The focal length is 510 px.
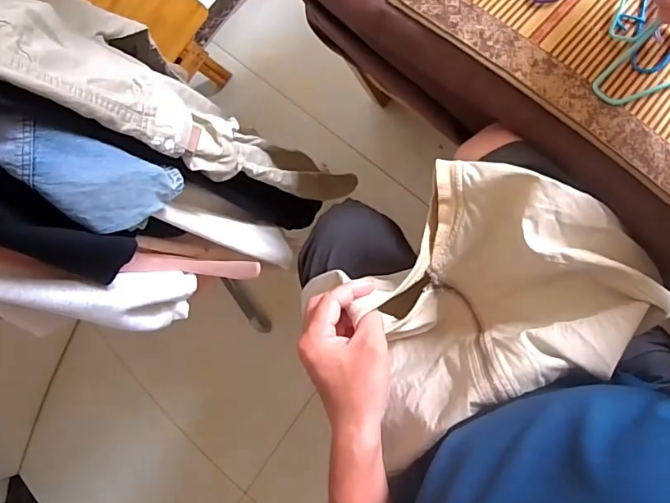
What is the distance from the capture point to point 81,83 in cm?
35.2

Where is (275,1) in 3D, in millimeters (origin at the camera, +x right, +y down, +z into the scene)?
(-184, -611, 1150)

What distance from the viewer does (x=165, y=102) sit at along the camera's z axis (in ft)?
1.49

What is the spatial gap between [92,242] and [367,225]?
318mm

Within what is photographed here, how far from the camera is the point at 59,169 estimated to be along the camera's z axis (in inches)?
14.47

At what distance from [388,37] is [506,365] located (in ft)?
1.21

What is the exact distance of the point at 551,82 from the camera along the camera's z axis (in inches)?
17.77

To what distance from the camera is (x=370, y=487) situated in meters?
0.41

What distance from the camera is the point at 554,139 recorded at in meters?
0.47

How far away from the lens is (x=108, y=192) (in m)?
0.41

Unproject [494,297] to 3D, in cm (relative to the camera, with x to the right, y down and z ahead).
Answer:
(16.5, 4.8, 50.3)

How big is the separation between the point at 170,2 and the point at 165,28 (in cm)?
5.8

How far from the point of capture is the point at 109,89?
0.40 m

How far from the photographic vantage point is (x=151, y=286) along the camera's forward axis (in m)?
0.55

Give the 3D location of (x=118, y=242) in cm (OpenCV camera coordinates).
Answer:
(-21.0, -0.9, 45.1)
